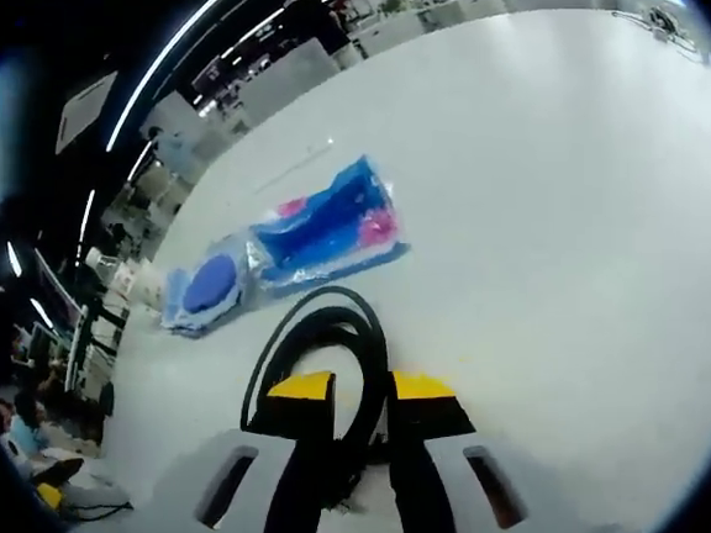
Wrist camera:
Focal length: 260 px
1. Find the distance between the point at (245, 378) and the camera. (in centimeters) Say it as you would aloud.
Eighteen centimetres
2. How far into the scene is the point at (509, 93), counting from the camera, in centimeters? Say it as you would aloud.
Twenty centimetres
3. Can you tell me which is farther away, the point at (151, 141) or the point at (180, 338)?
The point at (151, 141)
